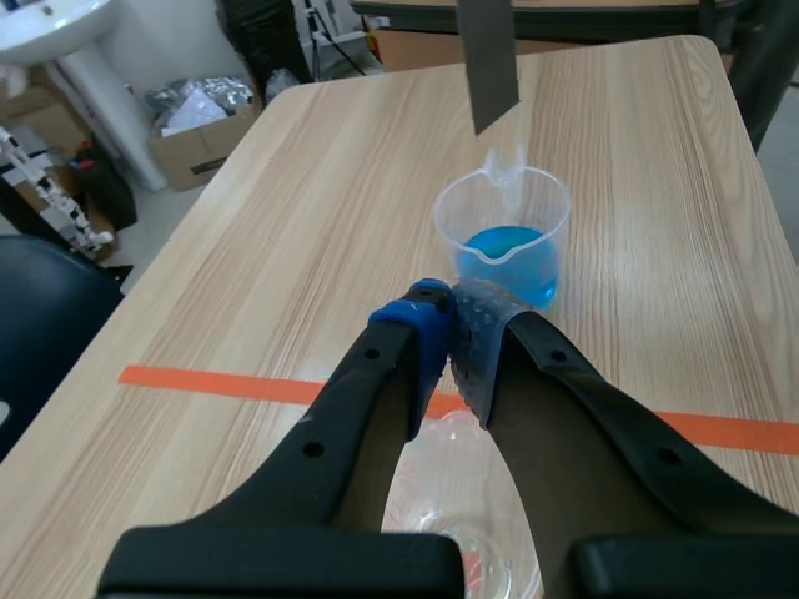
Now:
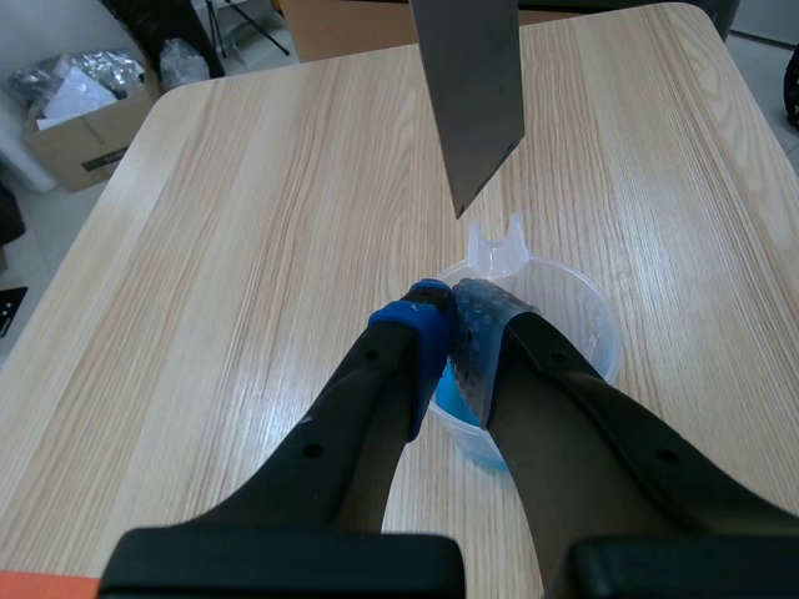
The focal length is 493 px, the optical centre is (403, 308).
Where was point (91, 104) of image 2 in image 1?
[206, 118]
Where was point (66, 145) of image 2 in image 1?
[181, 151]
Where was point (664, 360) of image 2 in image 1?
[622, 268]
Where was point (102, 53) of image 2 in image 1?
[221, 77]
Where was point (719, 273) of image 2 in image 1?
[676, 218]
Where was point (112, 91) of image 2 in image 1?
[224, 109]
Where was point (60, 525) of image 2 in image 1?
[188, 347]
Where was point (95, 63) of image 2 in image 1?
[214, 85]
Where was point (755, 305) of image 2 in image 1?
[698, 238]
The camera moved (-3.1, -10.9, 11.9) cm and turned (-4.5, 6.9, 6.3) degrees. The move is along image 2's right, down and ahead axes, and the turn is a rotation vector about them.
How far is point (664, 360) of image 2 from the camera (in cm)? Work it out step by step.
Match in image 1: (622, 268)
Lens distortion: small
With the camera's turn undone = (622, 268) rotated by (4.5, -6.9, -6.3) degrees = (549, 211)
Shift in y = 211 - 360 = -149 px
Pixels from centre = 211 - 308 = -97 px
Depth = (focal length * move down - pixels from centre * move ahead) / shift = (493 * (-10.9) - (-97) * 11.9) / (-149) = (-5373.7 - (-1154.3)) / (-149) = -4219.4 / (-149) = 28.3 cm
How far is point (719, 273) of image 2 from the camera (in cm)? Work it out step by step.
Match in image 1: (676, 218)
Lens distortion: small
With the camera's turn undone = (676, 218) rotated by (4.5, -6.9, -6.3) degrees = (594, 158)
Shift in x = 594 - 719 = -125 px
Pixels from centre = 594 - 403 = 191 px
Depth = (focal length * move right - pixels from centre * move ahead) / shift = (493 * (-3.1) - 191 * 11.9) / (-125) = (-1528.3 - 2272.9) / (-125) = -3801.2 / (-125) = 30.4 cm
